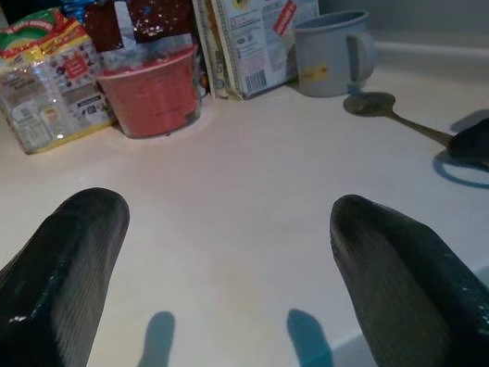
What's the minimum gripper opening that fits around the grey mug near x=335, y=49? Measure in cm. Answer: About 8.2 cm.
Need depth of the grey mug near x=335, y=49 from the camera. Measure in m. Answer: About 0.404 m.
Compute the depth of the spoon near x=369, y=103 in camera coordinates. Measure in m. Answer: About 0.388 m.
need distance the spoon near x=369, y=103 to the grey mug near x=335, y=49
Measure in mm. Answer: About 69 mm.
